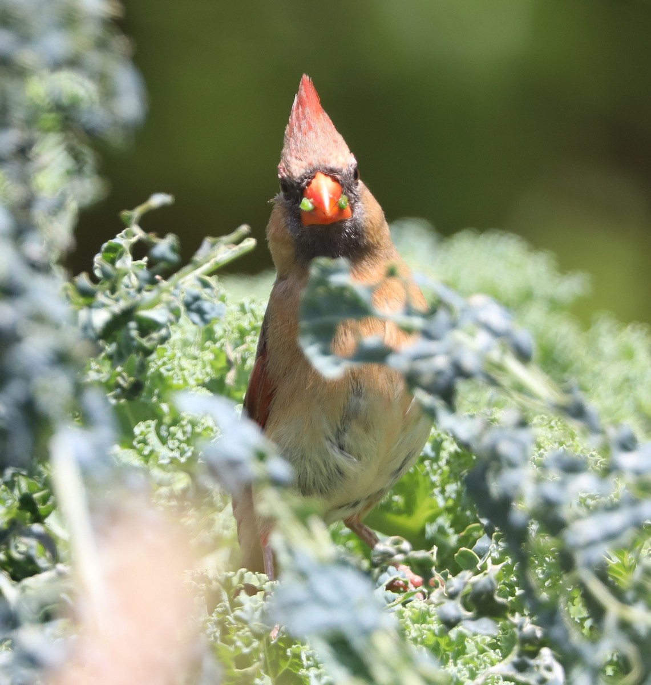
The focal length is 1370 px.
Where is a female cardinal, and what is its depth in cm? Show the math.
Position in the image: (284, 383)
Edge pixels: (308, 78), (332, 520)
Apparent size = √((332 - 308)² + (520 - 78)²) = 443 px
Real size ≈ 16.0 cm
Depth = focal length · real size / apparent size = 1370 · 16.0 / 443 = 49.5 cm
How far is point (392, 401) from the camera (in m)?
0.477
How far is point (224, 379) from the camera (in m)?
0.473
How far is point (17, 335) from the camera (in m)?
0.306
